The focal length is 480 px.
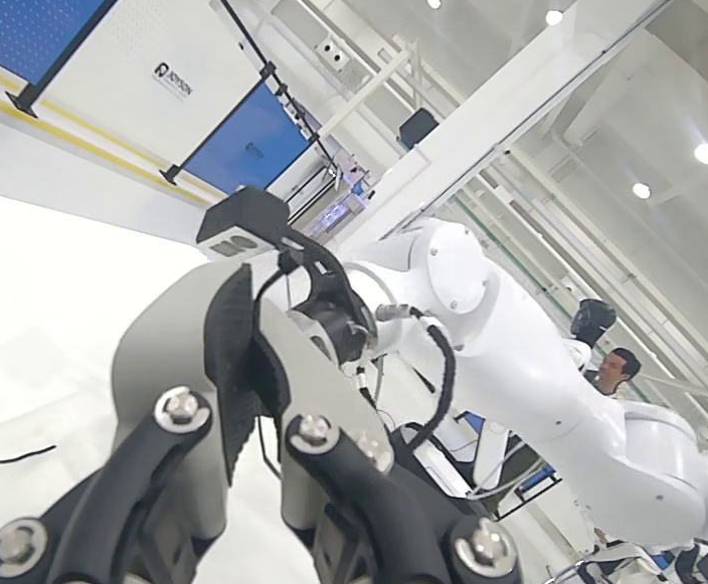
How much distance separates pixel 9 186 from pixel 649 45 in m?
5.122

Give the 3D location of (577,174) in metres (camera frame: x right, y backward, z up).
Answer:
(2.288, -5.544, 1.222)

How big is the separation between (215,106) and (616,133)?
3940 mm

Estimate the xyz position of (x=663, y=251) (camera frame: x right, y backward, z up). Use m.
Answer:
(3.129, -5.551, 0.407)

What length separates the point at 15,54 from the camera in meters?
1.850

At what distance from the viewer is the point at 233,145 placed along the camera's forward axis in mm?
3587

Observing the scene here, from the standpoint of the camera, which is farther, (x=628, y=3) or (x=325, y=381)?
(x=628, y=3)

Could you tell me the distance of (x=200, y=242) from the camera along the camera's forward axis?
0.312m

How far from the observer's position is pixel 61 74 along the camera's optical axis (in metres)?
2.119

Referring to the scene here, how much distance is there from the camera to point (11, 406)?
27.5 centimetres

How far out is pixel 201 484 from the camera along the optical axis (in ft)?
0.280

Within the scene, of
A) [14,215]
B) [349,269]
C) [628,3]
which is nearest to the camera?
[349,269]

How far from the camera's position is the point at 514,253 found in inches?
225.71

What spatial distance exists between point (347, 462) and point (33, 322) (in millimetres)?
371

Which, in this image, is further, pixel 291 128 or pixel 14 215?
pixel 291 128

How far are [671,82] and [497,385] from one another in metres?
5.261

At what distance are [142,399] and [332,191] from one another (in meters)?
4.780

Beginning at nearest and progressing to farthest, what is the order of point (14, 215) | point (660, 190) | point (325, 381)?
1. point (325, 381)
2. point (14, 215)
3. point (660, 190)

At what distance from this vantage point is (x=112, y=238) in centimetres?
57.8

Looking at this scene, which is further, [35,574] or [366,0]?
[366,0]

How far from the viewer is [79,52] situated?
2.104 metres

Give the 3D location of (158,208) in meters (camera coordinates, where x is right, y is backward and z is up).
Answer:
(-1.196, -2.834, 0.526)

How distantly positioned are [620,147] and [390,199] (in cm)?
233.4
